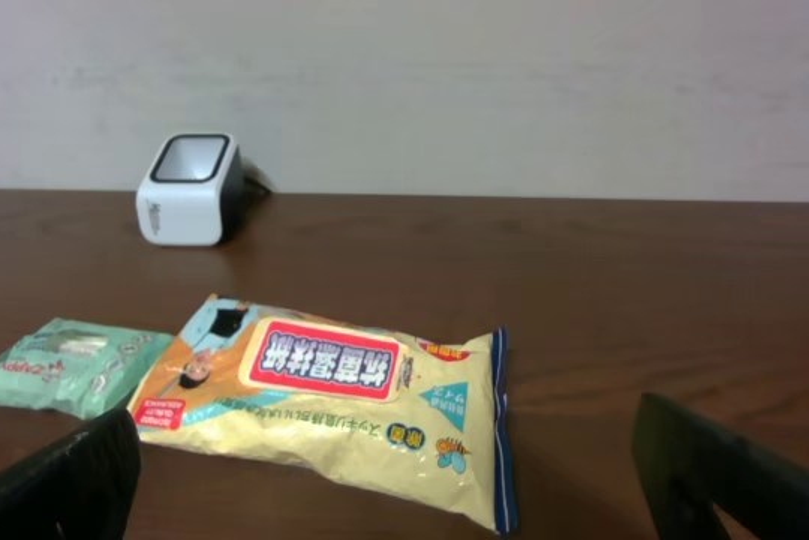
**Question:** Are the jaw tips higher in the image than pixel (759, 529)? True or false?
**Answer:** True.

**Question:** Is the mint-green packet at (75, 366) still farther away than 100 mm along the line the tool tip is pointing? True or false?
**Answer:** True

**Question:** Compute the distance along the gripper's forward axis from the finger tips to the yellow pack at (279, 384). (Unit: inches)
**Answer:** Roughly 5.8 in.

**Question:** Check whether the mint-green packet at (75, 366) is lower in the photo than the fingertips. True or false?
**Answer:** False.

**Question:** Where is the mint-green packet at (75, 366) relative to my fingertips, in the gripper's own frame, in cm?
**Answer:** Shift 18.9 cm left, 11.2 cm down and 17.8 cm forward.

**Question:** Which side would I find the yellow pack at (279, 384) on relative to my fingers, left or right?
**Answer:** I'm going with left.

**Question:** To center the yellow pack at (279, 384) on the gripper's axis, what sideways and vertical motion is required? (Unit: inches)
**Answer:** The in-plane displacement from the gripper axis to the yellow pack at (279, 384) amounts to 2.1 in left and 4.0 in down.

